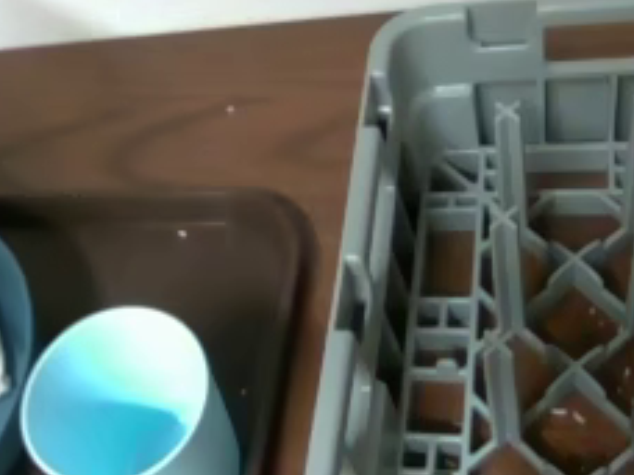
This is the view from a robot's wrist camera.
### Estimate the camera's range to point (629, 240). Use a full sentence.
From where the picture was taken, point (629, 240) is about 414 millimetres away.

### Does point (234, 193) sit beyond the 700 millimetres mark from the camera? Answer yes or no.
No.

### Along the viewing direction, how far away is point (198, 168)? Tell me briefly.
The photo places point (198, 168) at a depth of 516 millimetres.

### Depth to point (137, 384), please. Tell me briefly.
Point (137, 384) has a depth from the camera of 382 millimetres.

